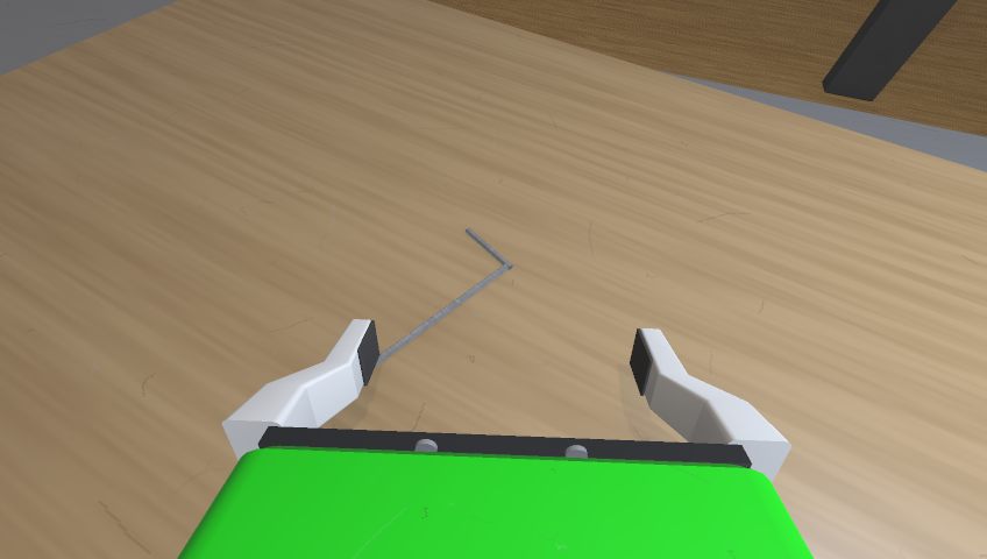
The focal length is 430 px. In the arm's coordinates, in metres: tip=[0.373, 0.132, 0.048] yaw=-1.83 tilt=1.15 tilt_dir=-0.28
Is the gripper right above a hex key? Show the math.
Hex key: at (455, 302)
Where the gripper would land if lowered vertically: (500, 361)
Offset right in the image ≈ -0.019 m
Offset up in the image ≈ 0.023 m
Image right, in the arm's axes = (cos(yaw), sin(yaw)) = (cos(-1.83), sin(-1.83)) = (-0.256, -0.967)
Image up, in the arm's axes = (-sin(yaw), cos(yaw)) = (0.967, -0.256)
Move = offset right × image right + offset up × image up = -0.019 × (-0.256, -0.967) + 0.023 × (0.967, -0.256) = (0.027, 0.012) m
New position = tip + move = (0.373, 0.132) + (0.027, 0.012) = (0.400, 0.144) m
Distance to move = √(0.027² + 0.012²) = 0.030 m
Lined up (within 0.02 m)? 0.030 ≥ 0.02, so no
